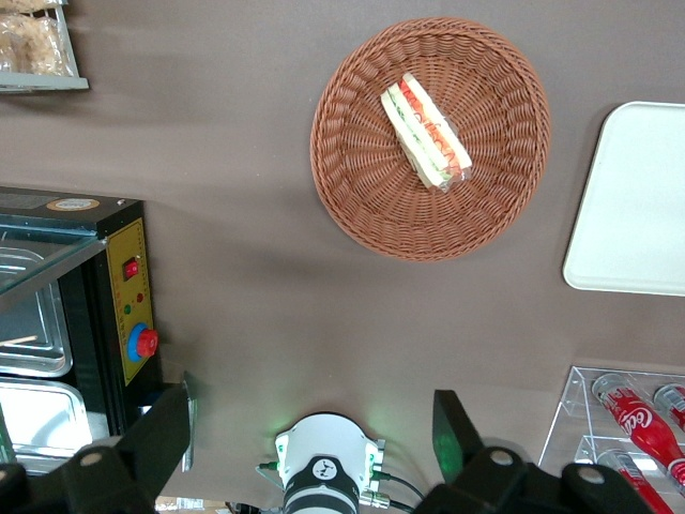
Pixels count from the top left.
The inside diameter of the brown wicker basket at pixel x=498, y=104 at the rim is 10.8 in.
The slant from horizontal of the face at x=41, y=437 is 0 degrees.
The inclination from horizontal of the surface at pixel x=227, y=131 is 0 degrees.
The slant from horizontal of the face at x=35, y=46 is 11 degrees.
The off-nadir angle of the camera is 22 degrees.
